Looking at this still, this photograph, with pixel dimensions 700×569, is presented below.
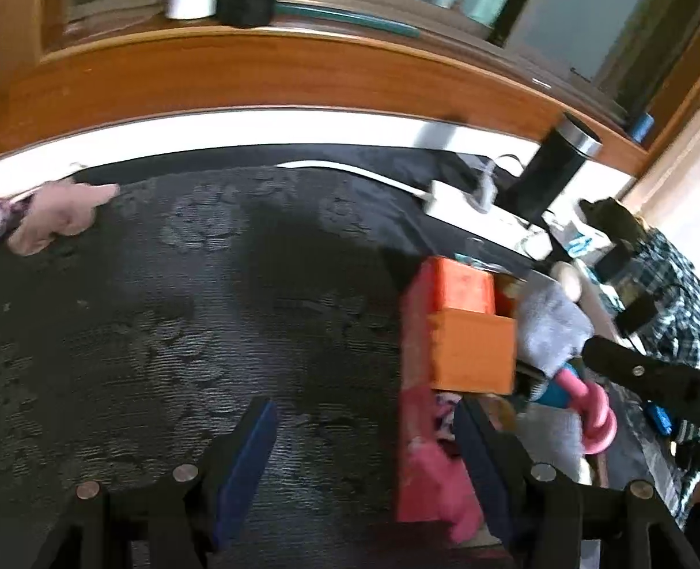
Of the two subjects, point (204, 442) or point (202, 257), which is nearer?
point (204, 442)

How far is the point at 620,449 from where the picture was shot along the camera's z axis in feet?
0.96

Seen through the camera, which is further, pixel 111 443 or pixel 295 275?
pixel 295 275

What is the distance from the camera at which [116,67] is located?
0.859ft

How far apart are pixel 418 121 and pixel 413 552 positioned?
0.55 m

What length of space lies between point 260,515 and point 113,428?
0.399 feet

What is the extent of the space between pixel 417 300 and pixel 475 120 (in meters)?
0.41

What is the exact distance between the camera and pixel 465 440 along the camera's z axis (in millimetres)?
102

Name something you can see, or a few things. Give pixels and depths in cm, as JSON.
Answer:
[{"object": "dark patterned cloth", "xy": [130, 337], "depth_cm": 24.1}]

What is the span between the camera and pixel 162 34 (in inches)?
10.21

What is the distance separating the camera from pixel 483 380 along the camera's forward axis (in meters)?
0.21

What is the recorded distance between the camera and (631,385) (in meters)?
0.12

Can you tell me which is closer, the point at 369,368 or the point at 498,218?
the point at 369,368

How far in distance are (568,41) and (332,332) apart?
831 millimetres

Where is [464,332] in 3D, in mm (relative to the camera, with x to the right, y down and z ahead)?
(74, 31, 220)

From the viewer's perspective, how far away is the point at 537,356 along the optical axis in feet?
0.81

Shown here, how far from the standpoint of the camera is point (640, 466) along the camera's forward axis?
28.5 cm

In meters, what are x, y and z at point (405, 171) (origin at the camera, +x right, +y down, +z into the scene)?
(0.077, -0.160, 0.478)
